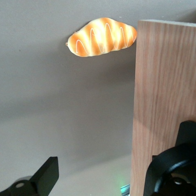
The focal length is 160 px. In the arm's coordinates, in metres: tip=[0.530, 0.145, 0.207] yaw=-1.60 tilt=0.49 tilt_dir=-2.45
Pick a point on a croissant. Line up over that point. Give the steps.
Croissant: at (102, 37)
Going straight down, the gripper lands at: (76, 78)
Gap right in the image ~ 0.052 m
Gap up in the image ~ 0.085 m
Image right, in the arm's axes = (cos(yaw), sin(yaw)) = (cos(-1.60), sin(-1.60)) = (-0.029, -1.000)
Image up, in the arm's axes = (-sin(yaw), cos(yaw)) = (1.000, -0.029)
Move = gap right * image right + gap up * image up = 0.052 * (-0.029, -1.000) + 0.085 * (1.000, -0.029) = (0.083, -0.054) m
Goal = tip + move = (0.530, 0.145) + (0.083, -0.054) = (0.613, 0.091) m
Length of the move = sqrt(0.083**2 + (-0.054)**2) = 0.099 m
Lined up before the move (within 0.02 m)? 0.099 >= 0.02, so no
